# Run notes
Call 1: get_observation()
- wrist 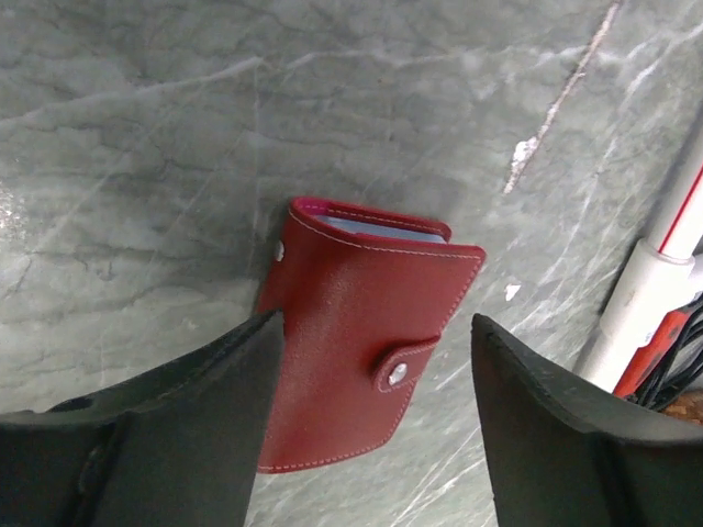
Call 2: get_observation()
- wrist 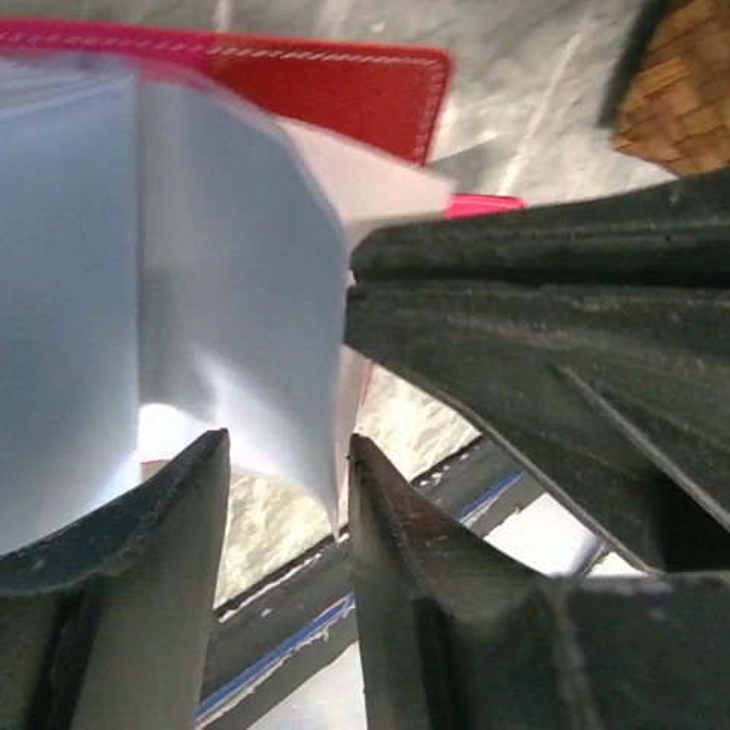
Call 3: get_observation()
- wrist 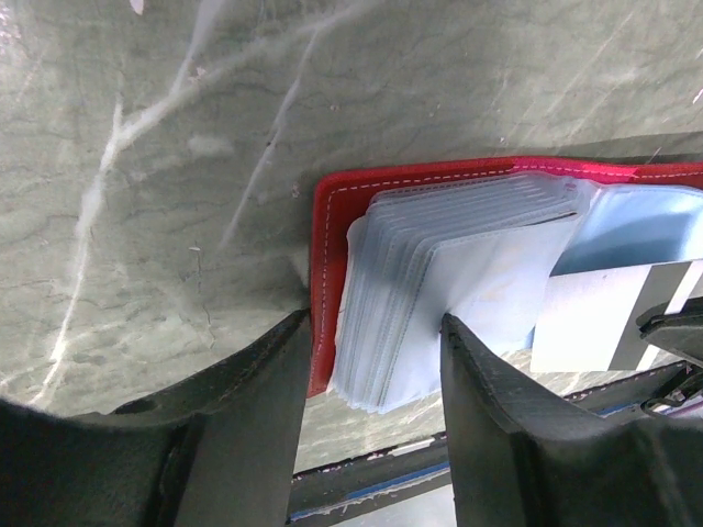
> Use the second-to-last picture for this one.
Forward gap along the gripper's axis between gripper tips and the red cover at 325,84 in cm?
Roughly 7 cm ahead of the tips.
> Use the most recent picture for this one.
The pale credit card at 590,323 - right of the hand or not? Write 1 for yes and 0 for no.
1
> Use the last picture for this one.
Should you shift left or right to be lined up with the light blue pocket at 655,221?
Going by the photo, right.
